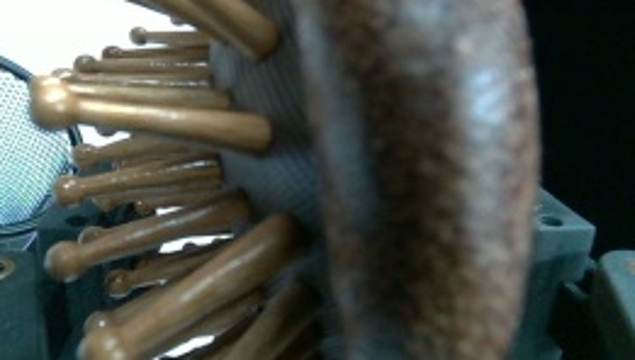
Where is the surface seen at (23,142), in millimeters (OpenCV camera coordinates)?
(-131, -17, 222)

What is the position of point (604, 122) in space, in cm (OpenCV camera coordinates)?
(42.8, -8.6, 84.7)

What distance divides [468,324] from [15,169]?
0.237m

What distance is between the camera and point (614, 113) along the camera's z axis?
838mm

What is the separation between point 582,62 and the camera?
86.1 cm

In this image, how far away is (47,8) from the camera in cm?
38.5

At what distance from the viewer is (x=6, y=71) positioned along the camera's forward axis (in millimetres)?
208

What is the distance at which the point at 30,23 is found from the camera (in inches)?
14.34

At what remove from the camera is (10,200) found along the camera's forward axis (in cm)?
24.4

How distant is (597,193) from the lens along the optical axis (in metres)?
0.863

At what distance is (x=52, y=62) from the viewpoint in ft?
1.178

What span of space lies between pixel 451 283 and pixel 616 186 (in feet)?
2.964

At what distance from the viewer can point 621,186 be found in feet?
2.759

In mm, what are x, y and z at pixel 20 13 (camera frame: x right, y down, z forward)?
(-217, -123, 363)
